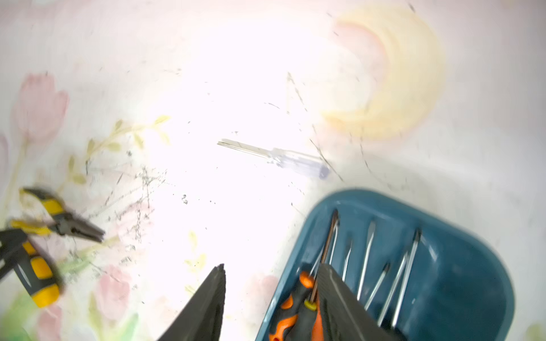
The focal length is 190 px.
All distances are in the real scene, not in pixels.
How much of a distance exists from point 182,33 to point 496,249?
45.8cm

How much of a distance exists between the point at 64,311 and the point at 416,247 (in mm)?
492

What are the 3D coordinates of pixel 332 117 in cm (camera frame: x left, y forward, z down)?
(-7.6, 23.7, -5.8)

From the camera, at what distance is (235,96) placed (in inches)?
10.17

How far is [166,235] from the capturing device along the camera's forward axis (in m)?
0.266

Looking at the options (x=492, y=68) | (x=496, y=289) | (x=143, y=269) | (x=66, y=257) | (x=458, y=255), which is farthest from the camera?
(x=66, y=257)

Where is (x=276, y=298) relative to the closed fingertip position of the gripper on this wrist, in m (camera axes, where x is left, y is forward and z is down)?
(-0.006, 0.120, 0.087)

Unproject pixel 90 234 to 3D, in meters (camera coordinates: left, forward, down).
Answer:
(0.263, 0.278, 0.092)

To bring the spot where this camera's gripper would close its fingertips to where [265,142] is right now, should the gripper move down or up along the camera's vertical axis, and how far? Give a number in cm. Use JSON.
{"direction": "up", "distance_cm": 8.1}

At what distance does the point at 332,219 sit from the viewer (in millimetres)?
226

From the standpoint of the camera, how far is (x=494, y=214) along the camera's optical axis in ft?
0.674

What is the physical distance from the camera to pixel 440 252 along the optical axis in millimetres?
201

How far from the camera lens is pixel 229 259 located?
25.1 cm

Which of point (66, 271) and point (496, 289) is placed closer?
point (496, 289)

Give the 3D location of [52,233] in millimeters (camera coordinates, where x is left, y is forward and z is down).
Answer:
(339, 296, 96)

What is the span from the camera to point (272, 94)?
0.250m

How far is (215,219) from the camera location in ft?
0.839

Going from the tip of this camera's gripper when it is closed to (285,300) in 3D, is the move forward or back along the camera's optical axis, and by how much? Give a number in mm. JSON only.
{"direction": "forward", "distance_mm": 122}

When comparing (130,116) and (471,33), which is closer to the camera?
(471,33)

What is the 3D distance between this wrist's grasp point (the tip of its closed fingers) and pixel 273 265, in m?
0.159

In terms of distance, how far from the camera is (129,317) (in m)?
0.270

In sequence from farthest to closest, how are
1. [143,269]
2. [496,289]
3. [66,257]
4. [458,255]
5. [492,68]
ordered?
[66,257] > [143,269] > [492,68] > [458,255] > [496,289]

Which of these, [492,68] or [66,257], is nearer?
[492,68]

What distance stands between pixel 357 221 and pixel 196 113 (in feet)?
0.806

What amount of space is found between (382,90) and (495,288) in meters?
0.197

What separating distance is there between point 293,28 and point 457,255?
0.967 ft

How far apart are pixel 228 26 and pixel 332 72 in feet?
0.512
